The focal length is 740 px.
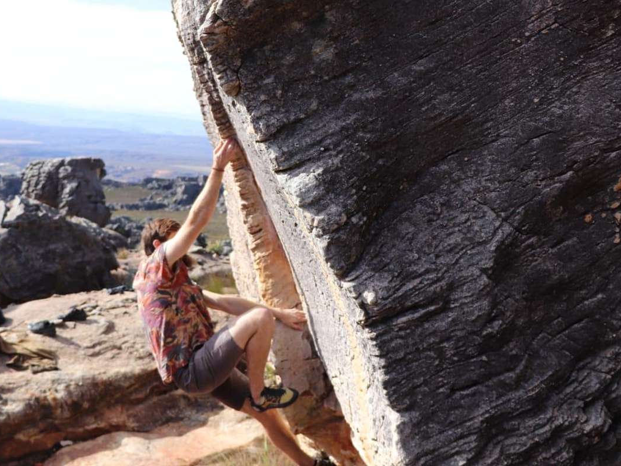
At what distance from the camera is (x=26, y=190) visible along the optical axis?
2730cm

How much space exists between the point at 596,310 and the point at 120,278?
46.9 ft

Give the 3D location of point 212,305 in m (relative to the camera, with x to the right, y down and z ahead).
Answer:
(-0.90, 0.66, 6.82)

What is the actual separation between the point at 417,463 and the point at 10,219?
558 inches

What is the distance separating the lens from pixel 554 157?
447cm

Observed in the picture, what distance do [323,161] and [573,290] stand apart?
178 centimetres

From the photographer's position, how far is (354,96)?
4.37m

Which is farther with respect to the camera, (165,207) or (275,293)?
(165,207)

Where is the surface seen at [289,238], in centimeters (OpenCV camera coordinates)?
(-16, 4, 556)

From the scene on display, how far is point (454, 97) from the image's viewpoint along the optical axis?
4.41m

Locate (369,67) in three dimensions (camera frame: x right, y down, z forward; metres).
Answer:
(0.35, -0.98, 4.38)

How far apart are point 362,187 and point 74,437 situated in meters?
5.94

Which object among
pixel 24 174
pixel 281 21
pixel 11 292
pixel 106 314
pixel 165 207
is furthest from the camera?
pixel 165 207

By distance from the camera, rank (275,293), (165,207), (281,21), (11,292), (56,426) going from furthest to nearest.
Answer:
(165,207) → (11,292) → (56,426) → (275,293) → (281,21)

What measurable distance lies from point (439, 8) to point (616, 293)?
209cm

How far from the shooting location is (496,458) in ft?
14.8

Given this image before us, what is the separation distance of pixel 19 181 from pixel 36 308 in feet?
225

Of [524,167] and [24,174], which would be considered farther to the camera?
[24,174]

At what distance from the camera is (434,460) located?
4455mm

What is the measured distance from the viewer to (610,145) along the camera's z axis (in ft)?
14.8

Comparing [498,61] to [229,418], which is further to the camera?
[229,418]

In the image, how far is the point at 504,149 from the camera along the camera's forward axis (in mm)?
4476

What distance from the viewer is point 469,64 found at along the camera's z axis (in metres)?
4.42
